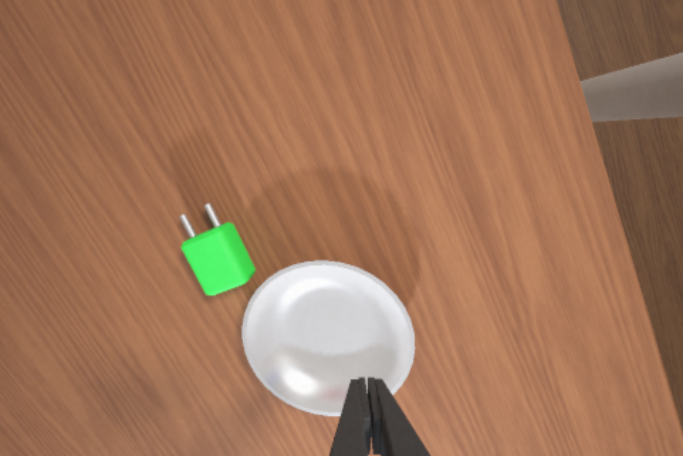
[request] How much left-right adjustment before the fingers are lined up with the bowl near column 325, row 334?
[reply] left 18 mm
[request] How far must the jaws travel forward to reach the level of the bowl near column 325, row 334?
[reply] 133 mm
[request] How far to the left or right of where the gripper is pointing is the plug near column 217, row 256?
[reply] left 84 mm
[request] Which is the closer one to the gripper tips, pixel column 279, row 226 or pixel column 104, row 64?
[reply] pixel column 279, row 226
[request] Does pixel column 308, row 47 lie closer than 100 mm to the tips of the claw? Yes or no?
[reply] no
